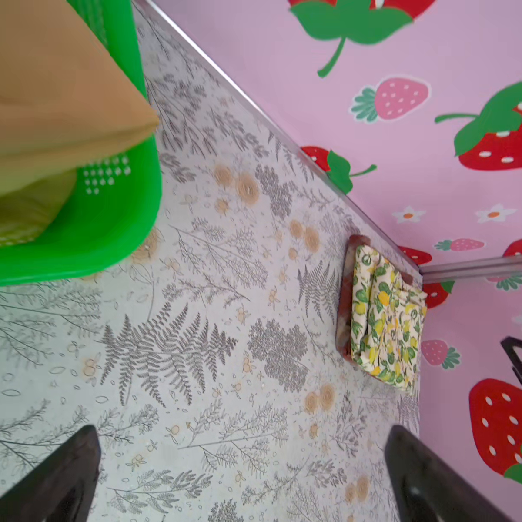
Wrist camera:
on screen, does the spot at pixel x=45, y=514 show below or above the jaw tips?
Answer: below
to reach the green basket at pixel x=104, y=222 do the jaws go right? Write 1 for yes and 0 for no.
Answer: 0
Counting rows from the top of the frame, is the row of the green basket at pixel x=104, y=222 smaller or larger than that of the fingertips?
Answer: smaller
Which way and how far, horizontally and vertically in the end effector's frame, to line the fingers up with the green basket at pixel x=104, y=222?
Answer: 99 mm to the left and 25 mm up
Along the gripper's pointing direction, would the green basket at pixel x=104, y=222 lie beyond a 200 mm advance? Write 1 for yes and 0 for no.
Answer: 0
